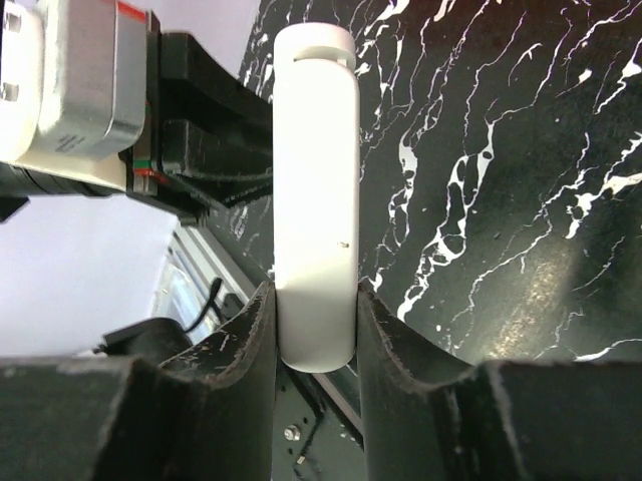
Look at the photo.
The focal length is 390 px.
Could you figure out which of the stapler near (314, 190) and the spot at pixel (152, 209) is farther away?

The spot at pixel (152, 209) is the farther one.

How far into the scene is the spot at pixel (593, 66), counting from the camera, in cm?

Depth: 21.5 cm.

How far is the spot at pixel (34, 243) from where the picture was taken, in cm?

I'd say 52.6 cm.

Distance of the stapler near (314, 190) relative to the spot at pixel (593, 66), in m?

0.197 m

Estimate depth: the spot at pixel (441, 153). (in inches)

About 11.1 in.

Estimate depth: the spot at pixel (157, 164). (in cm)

Maybe 15.9 cm.

